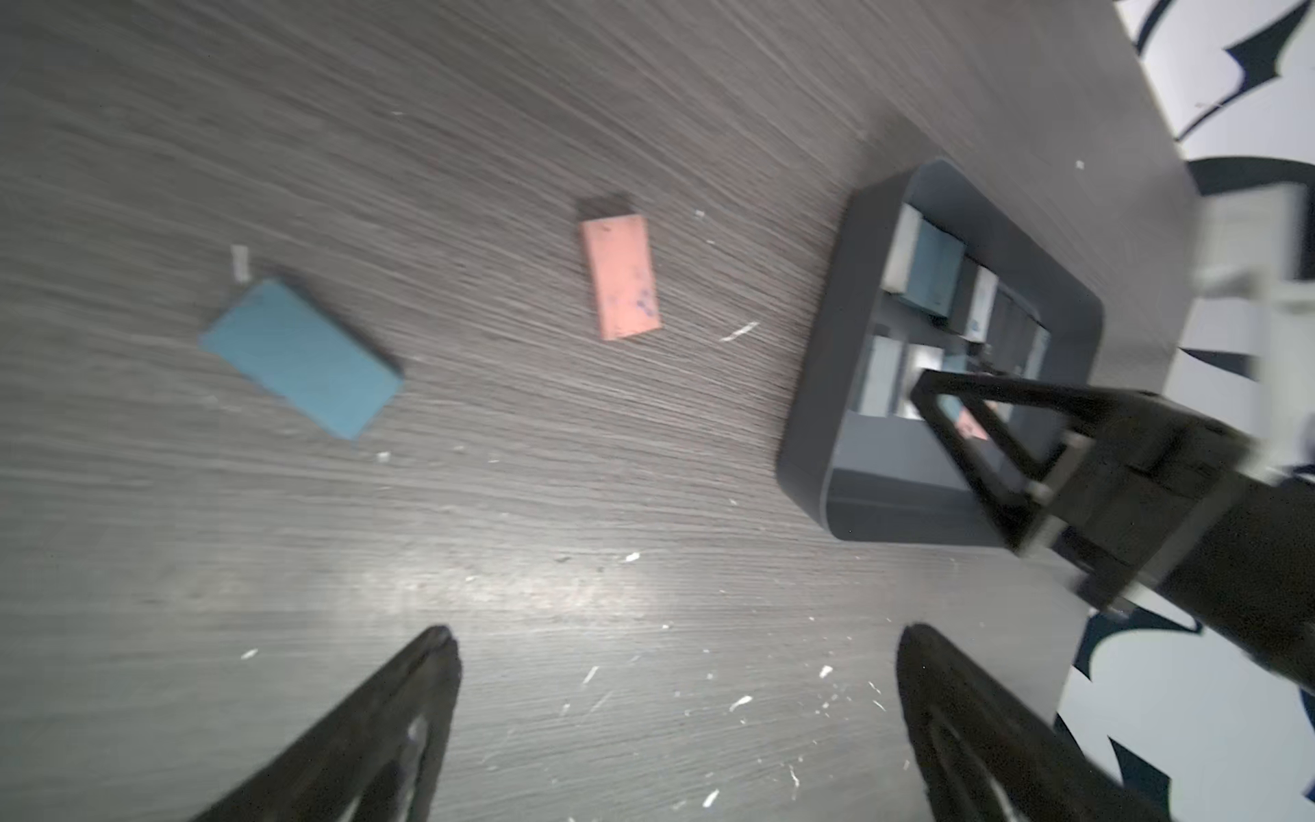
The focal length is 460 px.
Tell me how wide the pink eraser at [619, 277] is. Approx. 1.0 in.
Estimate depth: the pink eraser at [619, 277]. Approx. 7.3 in.
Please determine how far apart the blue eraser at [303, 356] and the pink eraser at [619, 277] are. Approx. 4.2 in.
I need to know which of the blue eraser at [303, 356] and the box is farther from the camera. The box.
